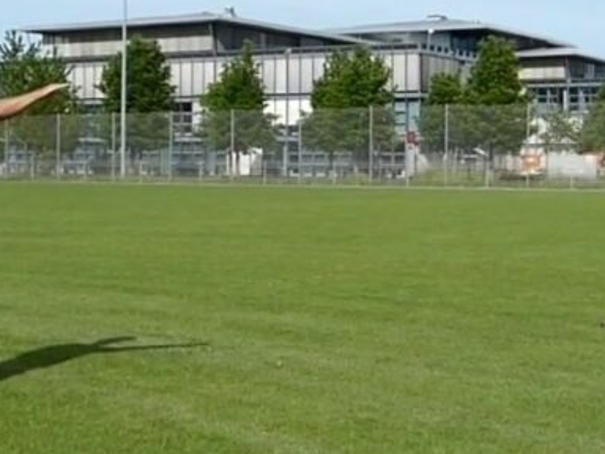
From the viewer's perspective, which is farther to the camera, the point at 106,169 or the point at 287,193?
the point at 106,169

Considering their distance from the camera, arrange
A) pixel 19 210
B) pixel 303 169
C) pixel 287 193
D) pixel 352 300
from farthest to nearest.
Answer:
pixel 303 169 > pixel 287 193 > pixel 19 210 > pixel 352 300

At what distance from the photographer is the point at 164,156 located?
71299mm

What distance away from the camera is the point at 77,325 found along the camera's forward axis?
1178cm

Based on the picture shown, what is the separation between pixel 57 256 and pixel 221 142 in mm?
50964

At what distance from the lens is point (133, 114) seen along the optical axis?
75.2 meters

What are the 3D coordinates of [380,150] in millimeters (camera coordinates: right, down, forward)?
(4015, -3928, 66131)

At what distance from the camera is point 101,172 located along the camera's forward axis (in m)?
72.0

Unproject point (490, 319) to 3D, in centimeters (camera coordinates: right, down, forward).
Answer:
(176, 87, 1200)

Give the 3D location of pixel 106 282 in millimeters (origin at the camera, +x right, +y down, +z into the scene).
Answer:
(-2285, 653, 15523)

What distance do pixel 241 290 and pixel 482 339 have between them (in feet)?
14.6

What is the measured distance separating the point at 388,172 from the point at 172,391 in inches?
2253

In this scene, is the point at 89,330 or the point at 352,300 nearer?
the point at 89,330

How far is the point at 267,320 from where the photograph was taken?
1194 centimetres

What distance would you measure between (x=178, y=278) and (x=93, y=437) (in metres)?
8.89

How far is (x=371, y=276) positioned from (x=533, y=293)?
2562mm

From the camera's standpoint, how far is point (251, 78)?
80.0 m

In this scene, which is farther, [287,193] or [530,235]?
[287,193]

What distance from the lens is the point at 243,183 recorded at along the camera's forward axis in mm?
66191

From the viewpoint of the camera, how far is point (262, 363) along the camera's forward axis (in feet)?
31.4

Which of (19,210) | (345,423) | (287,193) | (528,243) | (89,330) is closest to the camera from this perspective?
(345,423)

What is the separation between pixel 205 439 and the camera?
23.4ft

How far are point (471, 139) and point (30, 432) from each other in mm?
57568
